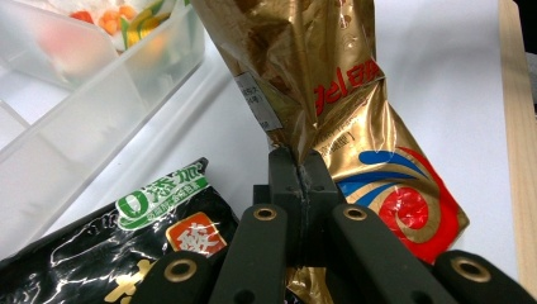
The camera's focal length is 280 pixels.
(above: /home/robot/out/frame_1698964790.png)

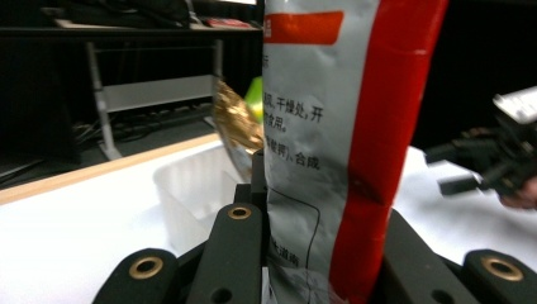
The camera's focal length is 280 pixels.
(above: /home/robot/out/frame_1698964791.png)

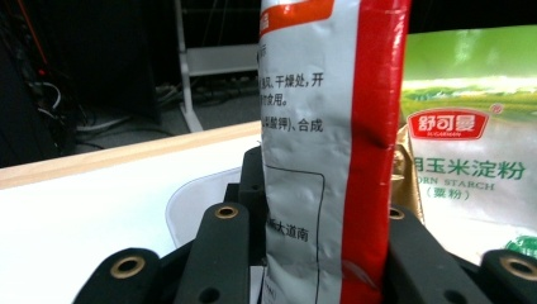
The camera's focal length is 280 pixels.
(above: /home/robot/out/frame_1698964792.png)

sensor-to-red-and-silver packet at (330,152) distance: 2.3 inches
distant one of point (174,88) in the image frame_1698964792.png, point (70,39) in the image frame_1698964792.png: Point (174,88) in the image frame_1698964792.png
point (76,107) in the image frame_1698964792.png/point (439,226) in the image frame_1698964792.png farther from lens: Point (76,107) in the image frame_1698964792.png
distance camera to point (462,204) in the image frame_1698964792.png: 7.0 inches
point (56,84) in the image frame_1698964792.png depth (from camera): 51.6 inches
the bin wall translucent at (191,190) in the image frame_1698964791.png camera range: 12.9 inches
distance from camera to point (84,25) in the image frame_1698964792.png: 47.0 inches
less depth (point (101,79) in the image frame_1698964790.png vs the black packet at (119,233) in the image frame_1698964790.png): The black packet at (119,233) in the image frame_1698964790.png
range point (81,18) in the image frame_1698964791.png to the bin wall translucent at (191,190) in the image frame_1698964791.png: 42.2 inches
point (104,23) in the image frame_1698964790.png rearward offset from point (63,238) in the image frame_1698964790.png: 2.2 inches
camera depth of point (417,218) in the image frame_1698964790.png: 3.7 inches
